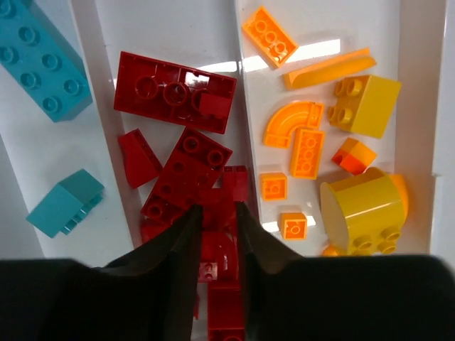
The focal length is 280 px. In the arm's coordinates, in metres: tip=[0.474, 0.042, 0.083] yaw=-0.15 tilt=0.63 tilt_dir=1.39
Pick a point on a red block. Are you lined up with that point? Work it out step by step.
Red block: pixel (161, 90)
Where the gripper would land, going straight down: (219, 195)
Offset right in the picture ~ -0.030 m
Offset up in the picture ~ 0.061 m
Picture right, in the arm's axes = (cos(yaw), sin(yaw)) = (cos(-0.15), sin(-0.15)) = (0.989, -0.149)
Picture up, in the arm's axes = (-sin(yaw), cos(yaw)) = (0.149, 0.989)
Move = offset right * picture right + offset up * picture up = -0.030 * (0.989, -0.149) + 0.061 * (0.149, 0.989) = (-0.021, 0.065) m
Target = tip + move = (0.474, 0.042) + (-0.021, 0.065) = (0.453, 0.107) m
Length of the move = sqrt((-0.021)**2 + 0.065**2) = 0.068 m
Lined up (within 0.02 m)? 0.068 >= 0.02, so no
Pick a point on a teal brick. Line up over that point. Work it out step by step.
Teal brick: pixel (68, 202)
Where the gripper would land, going straight down: (219, 195)
Offset right in the picture ~ -0.087 m
Offset up in the picture ~ 0.000 m
Picture right, in the arm's axes = (cos(yaw), sin(yaw)) = (cos(-0.15), sin(-0.15)) = (0.989, -0.149)
Picture up, in the arm's axes = (-sin(yaw), cos(yaw)) = (0.149, 0.989)
Move = offset right * picture right + offset up * picture up = -0.087 * (0.989, -0.149) + 0.000 * (0.149, 0.989) = (-0.086, 0.013) m
Target = tip + move = (0.474, 0.042) + (-0.086, 0.013) = (0.388, 0.055) m
Length of the move = sqrt((-0.086)**2 + 0.013**2) = 0.087 m
Already lined up (within 0.02 m)? 0.087 >= 0.02, so no
